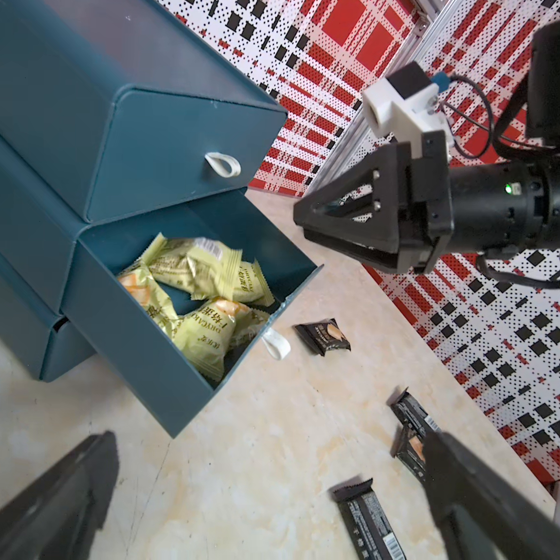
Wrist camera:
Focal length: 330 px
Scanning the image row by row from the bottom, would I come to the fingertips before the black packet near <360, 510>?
No.
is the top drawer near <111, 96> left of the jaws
Yes.
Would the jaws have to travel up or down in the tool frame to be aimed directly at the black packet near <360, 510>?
down
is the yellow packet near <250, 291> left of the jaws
Yes.
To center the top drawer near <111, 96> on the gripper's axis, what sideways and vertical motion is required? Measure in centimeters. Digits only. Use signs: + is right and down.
[-6.6, -8.5]
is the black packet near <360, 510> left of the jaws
No.
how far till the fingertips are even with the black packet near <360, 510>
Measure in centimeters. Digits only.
11.6
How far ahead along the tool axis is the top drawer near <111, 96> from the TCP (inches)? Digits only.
3.6
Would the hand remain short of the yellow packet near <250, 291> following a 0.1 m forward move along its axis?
Yes.
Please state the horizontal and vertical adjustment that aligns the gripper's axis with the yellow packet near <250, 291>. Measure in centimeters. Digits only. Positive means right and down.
[-1.5, 7.5]
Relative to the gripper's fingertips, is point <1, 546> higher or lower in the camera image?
Lower.
